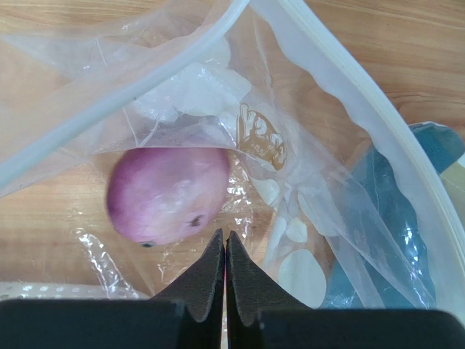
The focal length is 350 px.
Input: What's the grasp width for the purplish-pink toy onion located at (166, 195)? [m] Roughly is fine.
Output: 0.07 meters.
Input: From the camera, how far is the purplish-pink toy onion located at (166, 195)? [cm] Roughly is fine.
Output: 20 centimeters.
